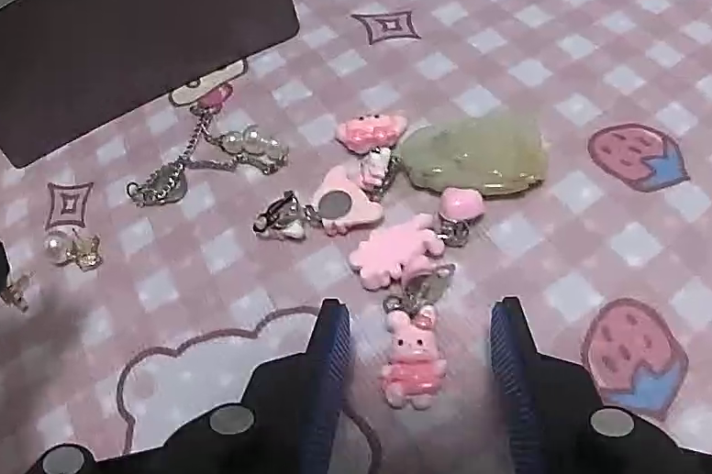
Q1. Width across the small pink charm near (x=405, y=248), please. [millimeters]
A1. 16 mm

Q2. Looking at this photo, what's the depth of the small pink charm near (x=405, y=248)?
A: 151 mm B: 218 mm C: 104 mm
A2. A

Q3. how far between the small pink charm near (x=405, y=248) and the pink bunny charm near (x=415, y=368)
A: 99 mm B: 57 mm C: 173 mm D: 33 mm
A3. D

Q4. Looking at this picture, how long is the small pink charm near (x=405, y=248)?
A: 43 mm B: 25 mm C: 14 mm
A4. B

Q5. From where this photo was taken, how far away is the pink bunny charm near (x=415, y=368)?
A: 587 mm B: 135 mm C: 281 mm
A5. B

